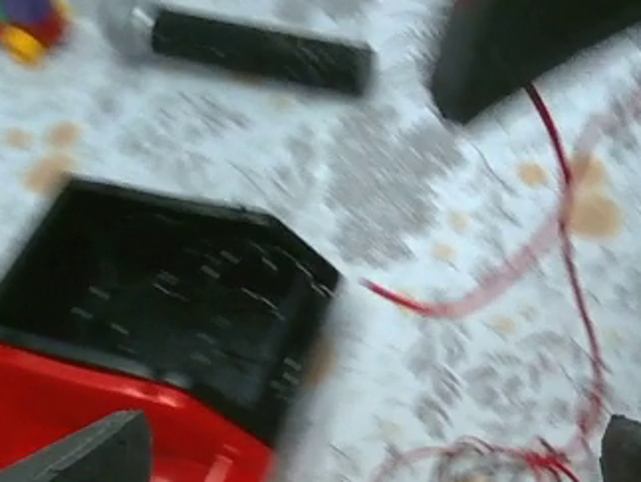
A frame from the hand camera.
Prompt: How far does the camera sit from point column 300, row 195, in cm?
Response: 57.2 cm or so.

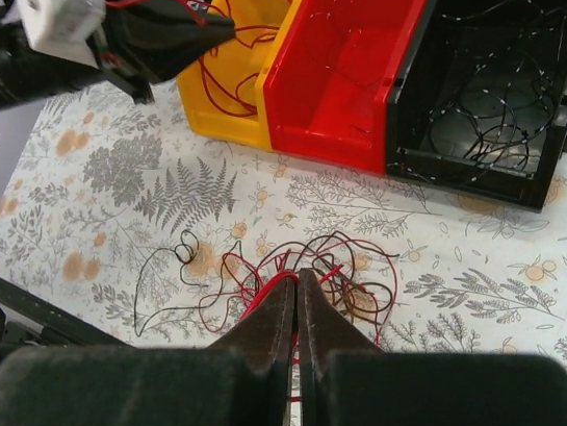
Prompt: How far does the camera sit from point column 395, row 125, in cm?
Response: 31.1 cm or so.

